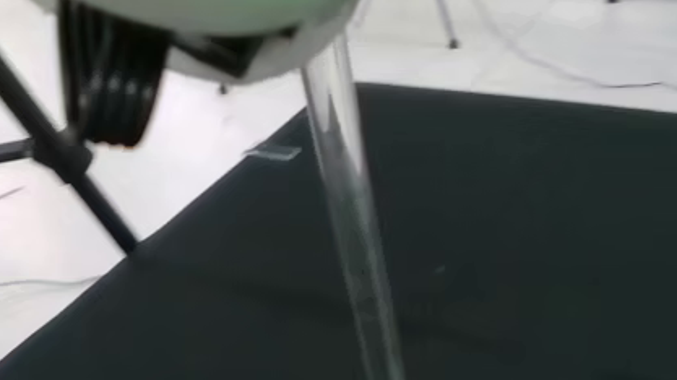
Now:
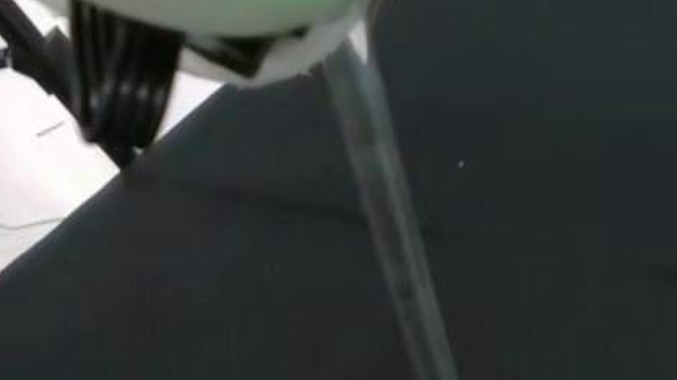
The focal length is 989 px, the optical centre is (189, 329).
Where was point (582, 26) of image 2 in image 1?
[541, 150]
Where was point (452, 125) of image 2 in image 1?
[430, 233]
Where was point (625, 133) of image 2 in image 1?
[583, 251]
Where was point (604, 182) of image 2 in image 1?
[567, 294]
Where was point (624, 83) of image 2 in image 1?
[580, 205]
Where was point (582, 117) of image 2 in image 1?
[544, 234]
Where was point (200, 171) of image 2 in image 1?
[202, 260]
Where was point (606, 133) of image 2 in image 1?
[566, 250]
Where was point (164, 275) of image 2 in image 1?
[175, 356]
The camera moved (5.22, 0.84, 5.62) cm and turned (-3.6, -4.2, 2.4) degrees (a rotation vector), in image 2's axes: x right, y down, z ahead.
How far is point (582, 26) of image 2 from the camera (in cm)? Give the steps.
Same point in image 1: (541, 150)
Lens distortion: small
With the camera's turn undone = (541, 150) rotated by (3.6, 4.2, -2.4) degrees = (621, 62)
Parallax in x = 621 - 582 = 39 px
Pixels from centre = 621 - 189 = 432 px
Depth = (focal length * move right - pixels from centre * move ahead) / parallax = (989 * 5.22 - 432 * 5.62) / 39 = (5162.58 - 2427.84) / 39 = 2734.74 / 39 = 70.1 cm
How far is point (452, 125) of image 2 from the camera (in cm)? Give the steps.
Same point in image 1: (430, 233)
Lens distortion: small
With the camera's turn undone = (430, 233) rotated by (3.6, 4.2, -2.4) degrees = (505, 155)
Parallax in x = 505 - 452 = 53 px
Pixels from centre = 505 - 189 = 316 px
Depth = (focal length * move right - pixels from centre * move ahead) / parallax = (989 * 5.22 - 316 * 5.62) / 53 = (5162.58 - 1775.92) / 53 = 3386.66 / 53 = 63.9 cm
